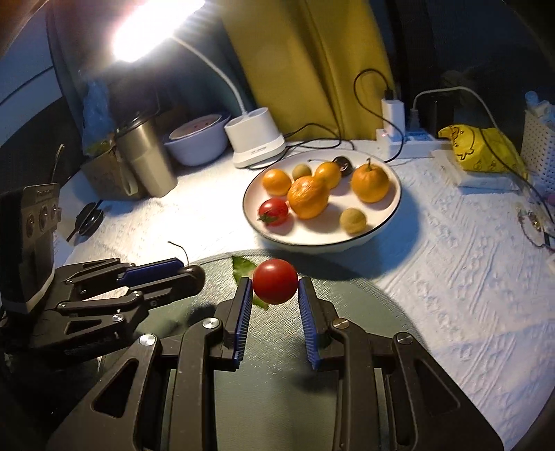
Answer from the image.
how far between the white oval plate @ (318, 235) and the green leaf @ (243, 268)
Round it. distance from the white oval plate @ (318, 235) to the green leaf @ (243, 268) is roughly 8 centimetres
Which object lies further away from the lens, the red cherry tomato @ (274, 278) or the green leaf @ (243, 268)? From the camera's viewpoint, the farther of the red cherry tomato @ (274, 278) and the green leaf @ (243, 268) is the green leaf.
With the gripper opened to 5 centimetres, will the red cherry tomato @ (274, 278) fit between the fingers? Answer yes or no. Yes.
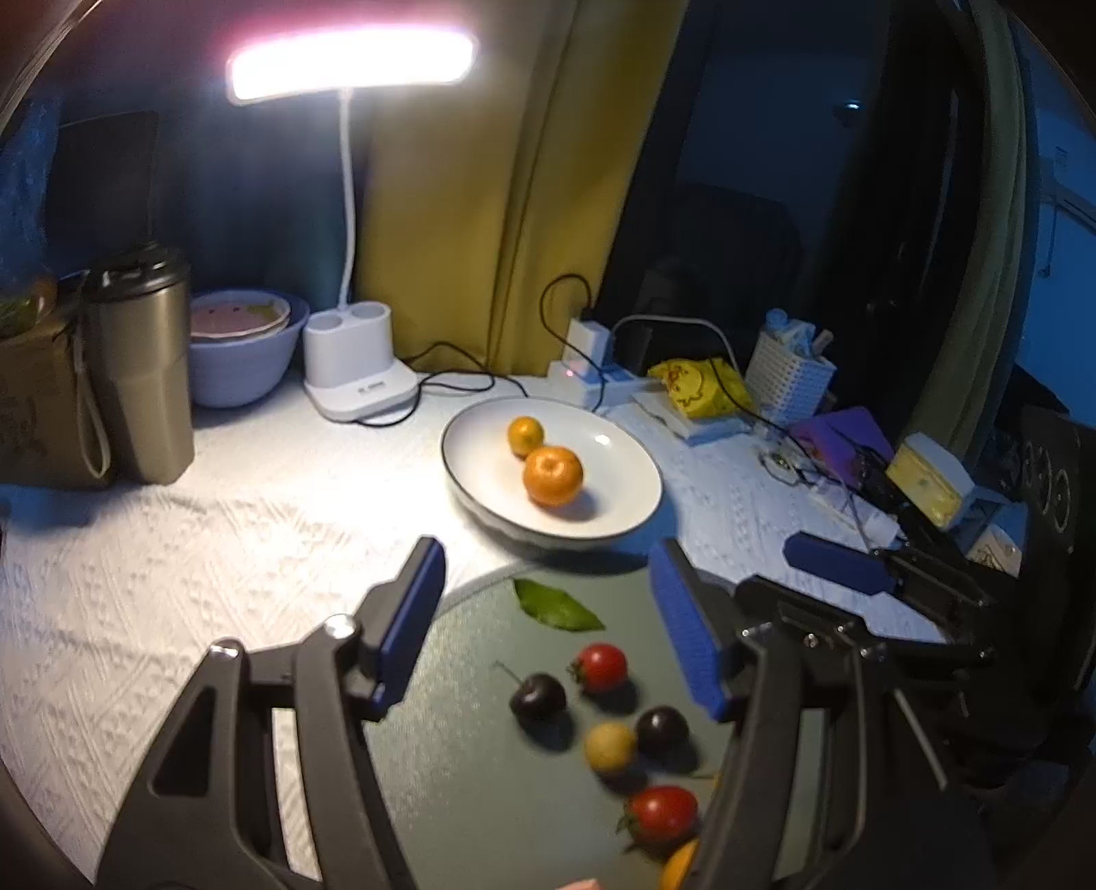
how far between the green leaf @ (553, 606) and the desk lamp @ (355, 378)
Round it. distance from the green leaf @ (553, 606) to the desk lamp @ (355, 378) is roughly 28 centimetres
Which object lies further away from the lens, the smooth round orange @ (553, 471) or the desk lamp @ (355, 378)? From the camera's viewpoint, the farther of the smooth round orange @ (553, 471) and the desk lamp @ (355, 378) is the desk lamp.
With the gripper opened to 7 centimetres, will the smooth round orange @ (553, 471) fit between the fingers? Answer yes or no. Yes.
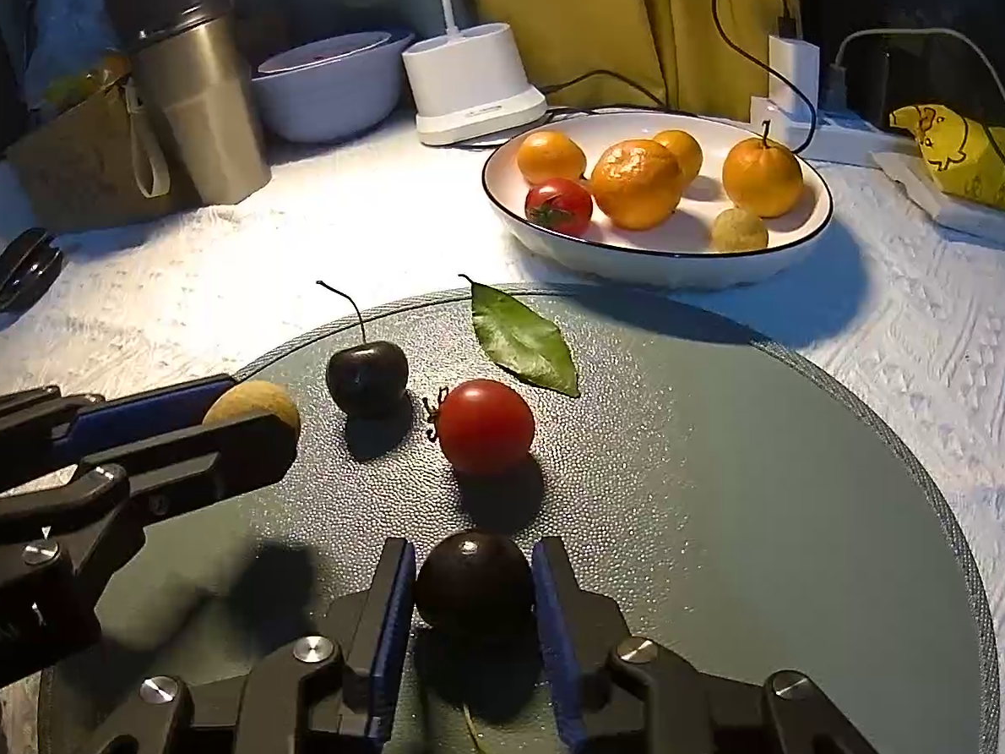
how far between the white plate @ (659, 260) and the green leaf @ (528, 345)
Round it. distance from the white plate @ (659, 260) to the green leaf @ (528, 345) is roughly 6 centimetres
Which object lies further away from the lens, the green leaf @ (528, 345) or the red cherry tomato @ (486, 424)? From the camera's viewpoint, the farther of the green leaf @ (528, 345) and the red cherry tomato @ (486, 424) is the green leaf.
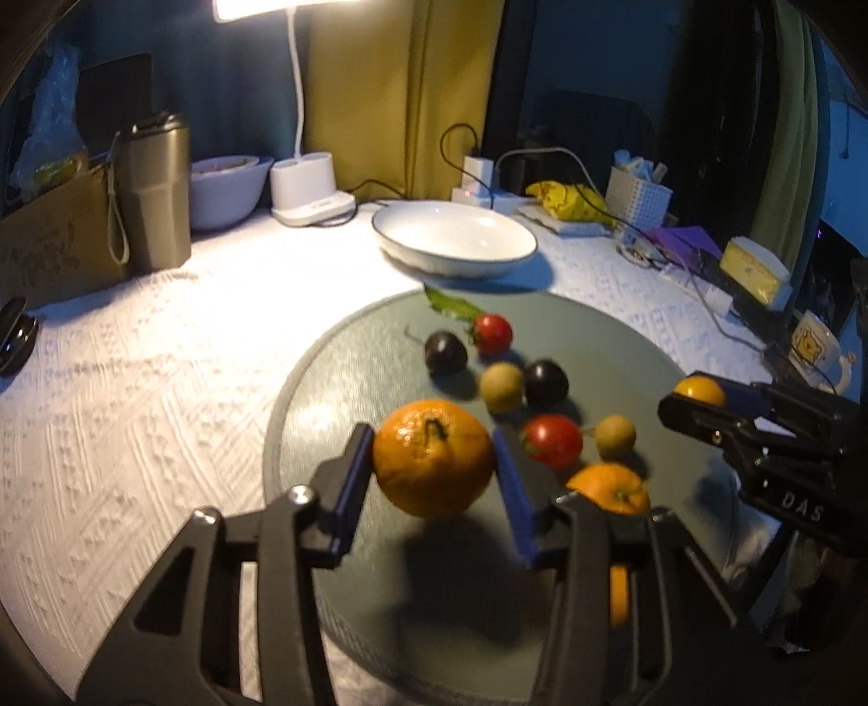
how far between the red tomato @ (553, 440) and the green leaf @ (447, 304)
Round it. distance from the red tomato @ (553, 440) to the green leaf @ (447, 304) is roughly 15 centimetres
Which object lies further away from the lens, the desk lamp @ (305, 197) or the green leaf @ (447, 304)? From the camera's viewpoint, the farther of the desk lamp @ (305, 197) and the green leaf @ (447, 304) is the desk lamp.
